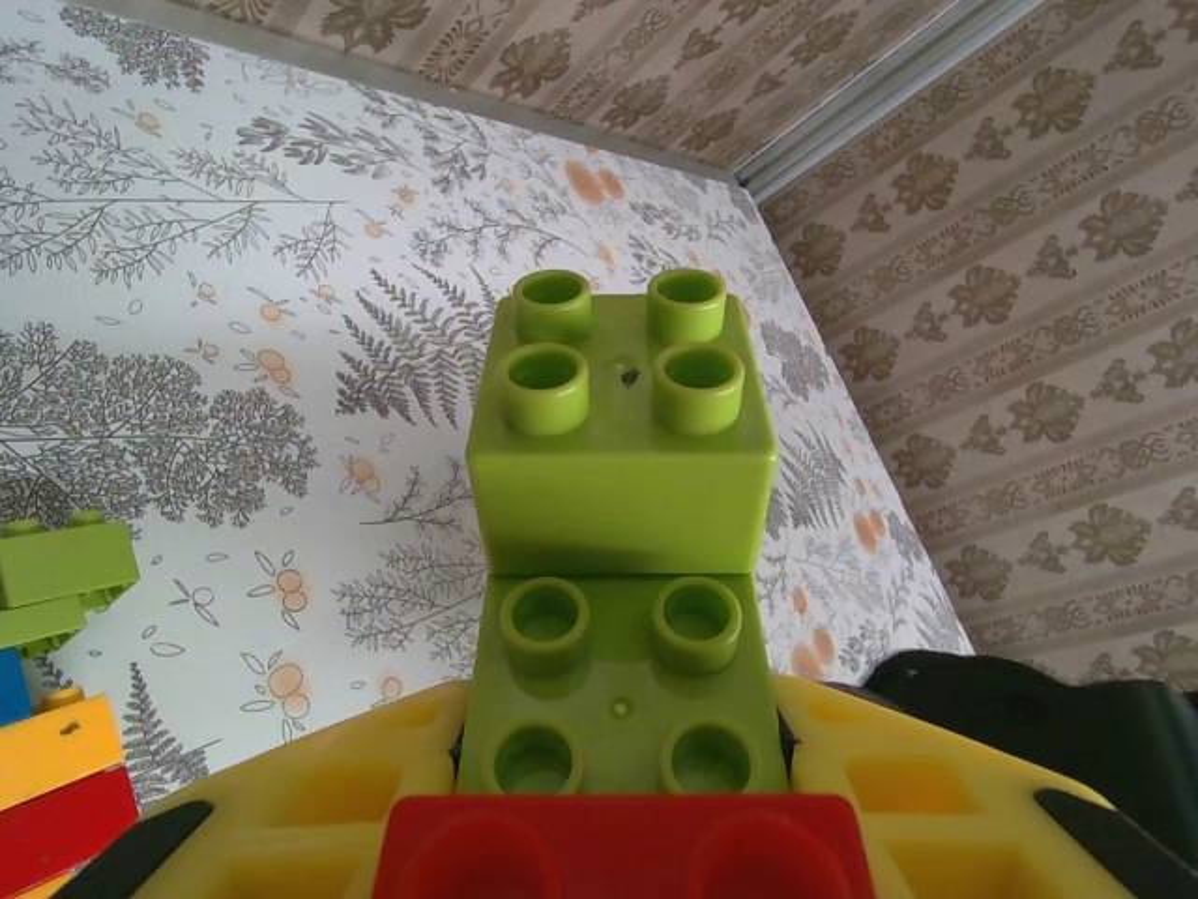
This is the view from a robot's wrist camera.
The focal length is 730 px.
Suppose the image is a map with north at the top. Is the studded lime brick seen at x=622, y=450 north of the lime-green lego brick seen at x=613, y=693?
Yes
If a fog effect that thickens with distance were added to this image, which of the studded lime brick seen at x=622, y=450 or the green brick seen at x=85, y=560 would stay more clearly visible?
The studded lime brick
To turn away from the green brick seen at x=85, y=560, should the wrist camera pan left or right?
Right
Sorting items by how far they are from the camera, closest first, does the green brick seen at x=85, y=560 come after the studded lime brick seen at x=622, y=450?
Yes
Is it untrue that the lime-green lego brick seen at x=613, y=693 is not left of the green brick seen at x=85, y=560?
No
